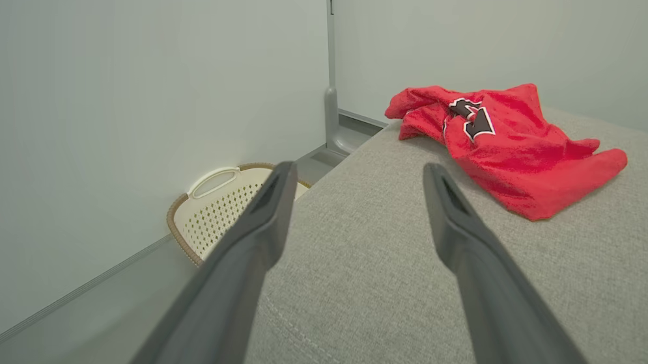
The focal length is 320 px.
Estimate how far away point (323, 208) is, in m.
0.317
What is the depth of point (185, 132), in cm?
57.9
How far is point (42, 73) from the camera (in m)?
0.395
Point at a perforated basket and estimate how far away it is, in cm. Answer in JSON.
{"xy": [204, 213], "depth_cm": 63.8}
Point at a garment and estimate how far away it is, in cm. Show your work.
Location: (536, 169)
Edges: (429, 87), (590, 192)
Size in pixels = √((590 - 429)² + (192 - 87)²) = 192 px
Real size ≈ 19.5 cm
Depth = focal length · real size / size in pixels = 320 · 19.5 / 192 = 32.5 cm
